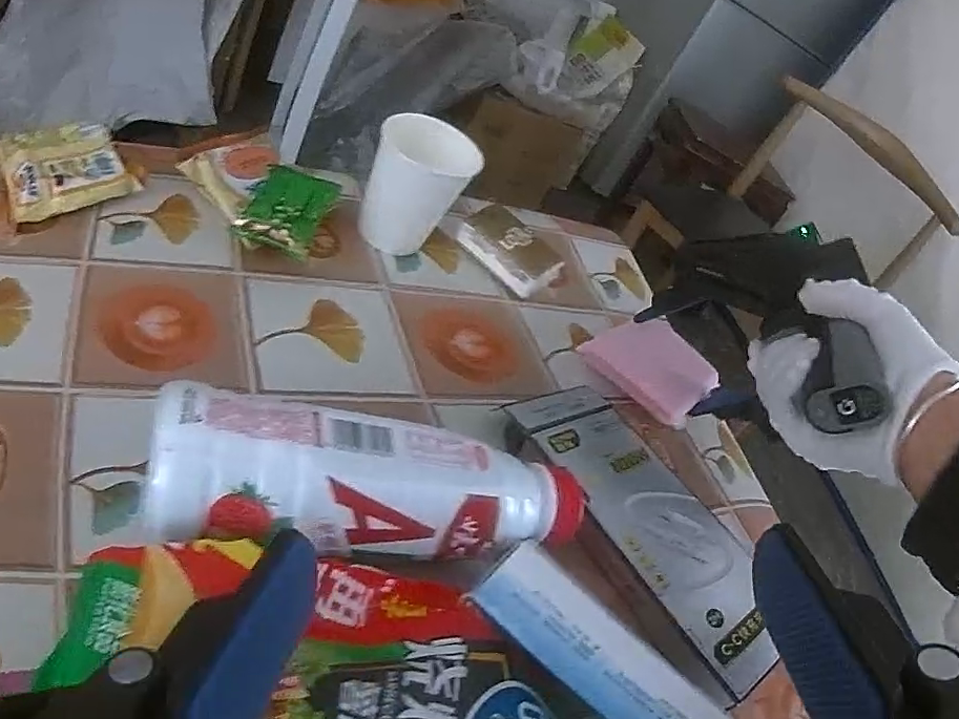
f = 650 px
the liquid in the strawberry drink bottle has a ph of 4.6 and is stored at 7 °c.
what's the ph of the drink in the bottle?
ph 4.6

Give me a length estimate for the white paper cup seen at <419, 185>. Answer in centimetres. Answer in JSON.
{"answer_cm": 10.1}

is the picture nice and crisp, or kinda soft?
it's kinda soft, with fine details and small print looking smeared.

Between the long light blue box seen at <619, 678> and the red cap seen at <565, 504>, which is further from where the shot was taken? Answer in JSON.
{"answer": "red cap"}

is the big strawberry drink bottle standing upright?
no, it's lying on its side.

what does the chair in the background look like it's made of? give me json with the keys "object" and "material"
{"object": "chair", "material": "wood"}

